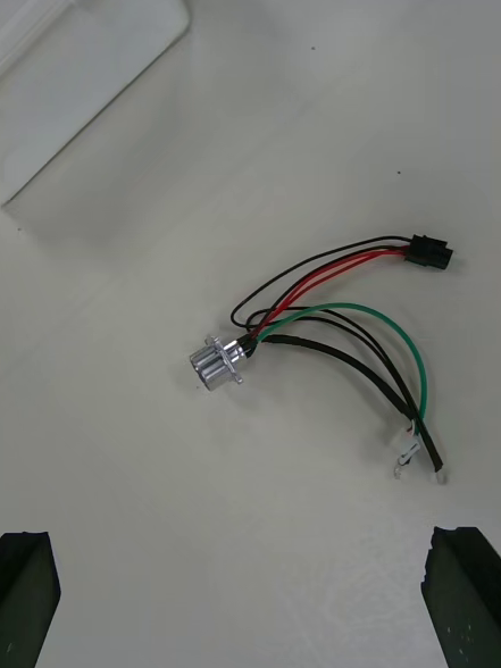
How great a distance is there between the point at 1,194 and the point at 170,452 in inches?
10.93

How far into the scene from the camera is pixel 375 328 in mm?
274

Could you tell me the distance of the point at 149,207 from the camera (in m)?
0.349

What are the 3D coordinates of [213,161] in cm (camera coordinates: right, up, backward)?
(-2.8, 13.0, -34.0)

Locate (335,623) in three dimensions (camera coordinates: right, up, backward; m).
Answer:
(0.048, -0.162, -0.243)

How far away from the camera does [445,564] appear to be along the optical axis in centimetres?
9.5

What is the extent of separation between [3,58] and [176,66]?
13.2cm

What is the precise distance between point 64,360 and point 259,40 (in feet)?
0.965

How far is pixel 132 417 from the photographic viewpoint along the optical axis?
31.2 cm

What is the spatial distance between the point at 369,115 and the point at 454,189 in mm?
82

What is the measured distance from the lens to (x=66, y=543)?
306 mm

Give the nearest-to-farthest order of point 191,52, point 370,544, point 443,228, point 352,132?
point 370,544 < point 443,228 < point 352,132 < point 191,52

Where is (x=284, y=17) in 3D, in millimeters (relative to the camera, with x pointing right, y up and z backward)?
(27, 248, -351)

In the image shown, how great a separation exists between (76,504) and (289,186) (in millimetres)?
270

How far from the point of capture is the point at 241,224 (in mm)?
320

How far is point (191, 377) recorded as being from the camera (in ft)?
1.002

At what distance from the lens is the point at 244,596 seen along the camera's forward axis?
0.856ft

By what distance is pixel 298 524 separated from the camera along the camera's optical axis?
261 millimetres

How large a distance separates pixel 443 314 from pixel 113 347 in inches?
8.96

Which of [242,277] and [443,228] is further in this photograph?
[242,277]

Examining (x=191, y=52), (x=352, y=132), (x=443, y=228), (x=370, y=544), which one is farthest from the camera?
(x=191, y=52)

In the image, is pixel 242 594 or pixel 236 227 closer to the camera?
pixel 242 594

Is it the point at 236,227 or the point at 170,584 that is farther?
the point at 236,227
